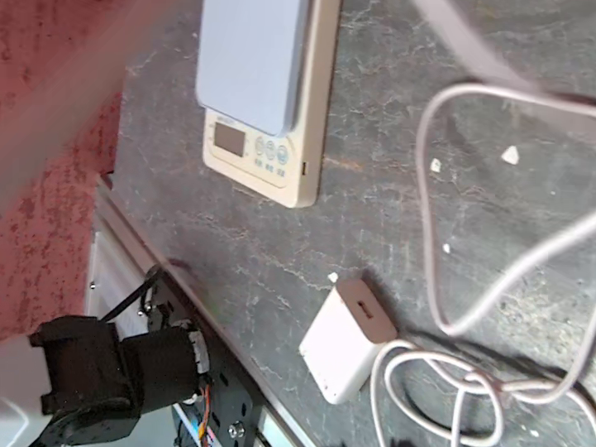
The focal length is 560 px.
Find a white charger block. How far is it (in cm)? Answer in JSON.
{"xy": [349, 331], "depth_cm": 33.8}
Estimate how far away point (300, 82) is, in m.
0.372
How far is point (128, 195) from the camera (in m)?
0.653
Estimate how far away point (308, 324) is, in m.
0.407
